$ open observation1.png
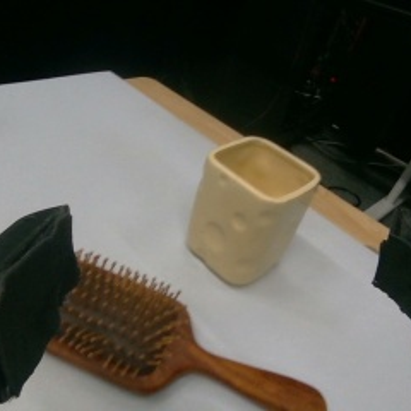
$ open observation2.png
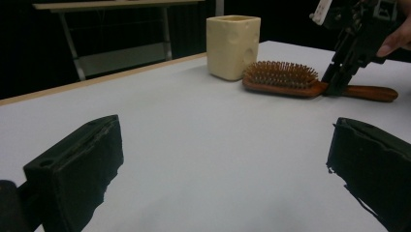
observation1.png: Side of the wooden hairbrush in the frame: left.
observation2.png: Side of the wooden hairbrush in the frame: right.
